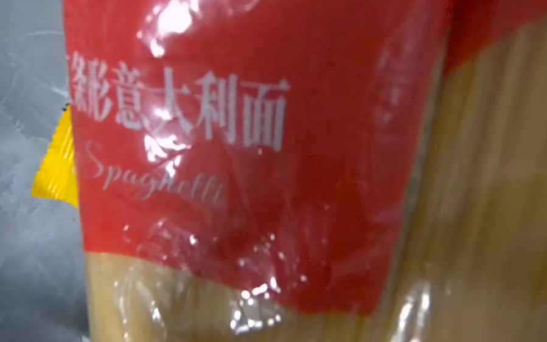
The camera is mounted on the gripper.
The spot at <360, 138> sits 7.2 cm from the camera.
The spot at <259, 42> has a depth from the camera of 6.7 cm.
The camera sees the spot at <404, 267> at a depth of 8.3 cm.
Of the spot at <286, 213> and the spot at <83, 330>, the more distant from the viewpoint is the spot at <83, 330>.
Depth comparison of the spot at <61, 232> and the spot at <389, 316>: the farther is the spot at <61, 232>.
